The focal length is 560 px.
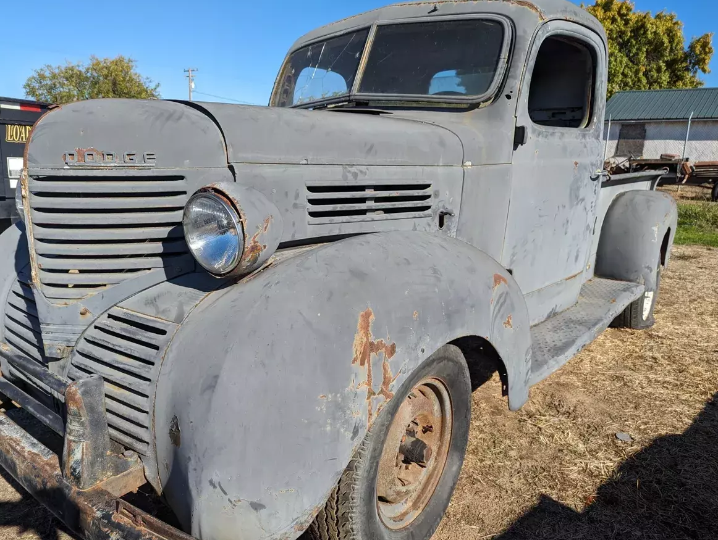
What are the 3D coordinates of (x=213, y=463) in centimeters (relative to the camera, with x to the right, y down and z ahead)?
(-38, 50, 145)

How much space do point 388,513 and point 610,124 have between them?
24.8 meters

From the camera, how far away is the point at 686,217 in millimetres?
11974

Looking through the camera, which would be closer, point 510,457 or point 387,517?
point 387,517

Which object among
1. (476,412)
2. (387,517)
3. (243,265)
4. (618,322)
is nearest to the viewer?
(243,265)

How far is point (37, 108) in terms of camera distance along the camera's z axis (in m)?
6.95

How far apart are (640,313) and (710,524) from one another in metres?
2.53

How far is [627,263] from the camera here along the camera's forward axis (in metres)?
4.25

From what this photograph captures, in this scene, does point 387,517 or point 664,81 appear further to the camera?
point 664,81

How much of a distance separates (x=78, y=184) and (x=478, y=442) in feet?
7.55

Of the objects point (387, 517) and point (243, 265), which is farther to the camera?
point (387, 517)

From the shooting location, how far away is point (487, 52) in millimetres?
2840

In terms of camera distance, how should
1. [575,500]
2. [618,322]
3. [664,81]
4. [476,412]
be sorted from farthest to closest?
1. [664,81]
2. [618,322]
3. [476,412]
4. [575,500]

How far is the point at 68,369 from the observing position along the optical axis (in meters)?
1.88

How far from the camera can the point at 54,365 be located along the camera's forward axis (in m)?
1.94

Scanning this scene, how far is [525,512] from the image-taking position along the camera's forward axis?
246 centimetres

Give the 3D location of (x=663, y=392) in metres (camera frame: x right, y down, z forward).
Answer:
(2.00, 0.80, 3.66)

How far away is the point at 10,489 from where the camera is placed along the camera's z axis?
8.76 feet

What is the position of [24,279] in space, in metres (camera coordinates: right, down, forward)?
(-1.40, 0.04, 2.32)

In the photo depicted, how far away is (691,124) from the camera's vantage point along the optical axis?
2213 cm

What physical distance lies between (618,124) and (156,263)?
26.1 meters

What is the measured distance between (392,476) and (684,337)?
3753mm

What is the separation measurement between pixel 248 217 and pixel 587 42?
2603 mm
